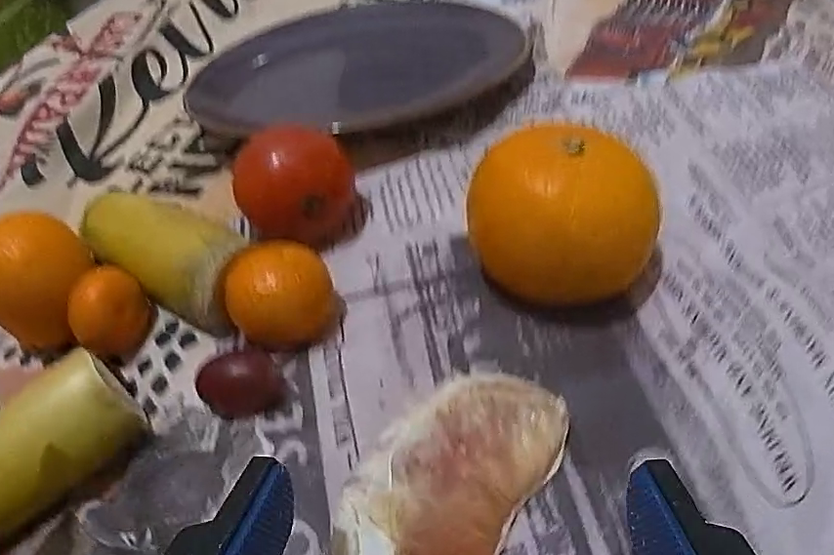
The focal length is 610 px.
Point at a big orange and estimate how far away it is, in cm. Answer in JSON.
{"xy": [562, 202], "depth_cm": 17.9}
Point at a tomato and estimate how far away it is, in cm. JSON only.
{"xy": [291, 184], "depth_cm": 21.5}
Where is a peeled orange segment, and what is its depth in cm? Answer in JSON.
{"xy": [422, 523], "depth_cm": 14.4}
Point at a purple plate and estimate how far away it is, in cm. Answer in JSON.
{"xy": [373, 65], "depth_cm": 32.7}
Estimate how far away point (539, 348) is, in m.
0.195
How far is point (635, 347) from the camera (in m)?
0.189
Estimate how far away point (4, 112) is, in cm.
35.4
